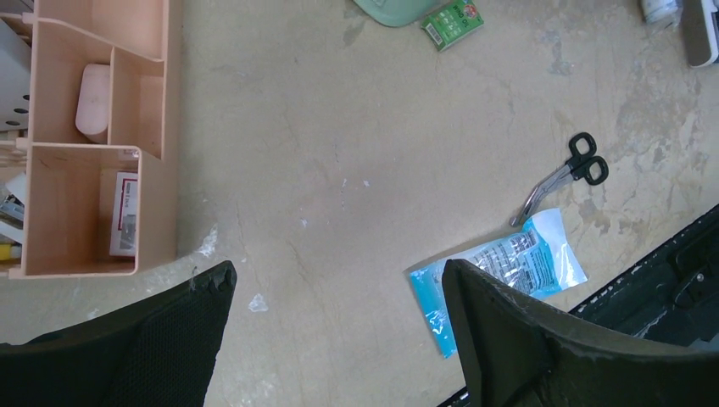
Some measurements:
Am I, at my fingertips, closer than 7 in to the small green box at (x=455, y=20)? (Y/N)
N.

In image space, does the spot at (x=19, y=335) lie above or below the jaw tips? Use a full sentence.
The spot at (x=19, y=335) appears below the jaw tips in the 2D image.

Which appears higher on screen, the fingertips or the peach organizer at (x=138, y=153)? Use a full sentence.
In the photo, the peach organizer at (x=138, y=153) appears higher than the fingertips.

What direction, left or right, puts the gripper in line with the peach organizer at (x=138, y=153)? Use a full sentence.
Horizontally, the peach organizer at (x=138, y=153) is offset from the gripper to the left.

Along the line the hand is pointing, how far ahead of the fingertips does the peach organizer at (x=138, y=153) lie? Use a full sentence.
The axial distance from the jaws to the peach organizer at (x=138, y=153) is 0.104 m.

